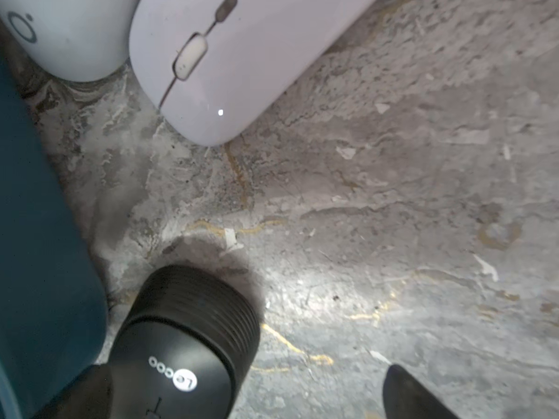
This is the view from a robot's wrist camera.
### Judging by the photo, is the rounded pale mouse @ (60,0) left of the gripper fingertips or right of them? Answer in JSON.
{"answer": "left"}

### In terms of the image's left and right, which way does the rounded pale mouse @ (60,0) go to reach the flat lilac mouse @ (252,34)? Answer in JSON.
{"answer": "right"}

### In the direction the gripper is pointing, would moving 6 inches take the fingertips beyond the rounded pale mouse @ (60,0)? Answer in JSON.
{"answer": true}

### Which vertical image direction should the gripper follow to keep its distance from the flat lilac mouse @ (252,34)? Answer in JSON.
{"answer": "down"}

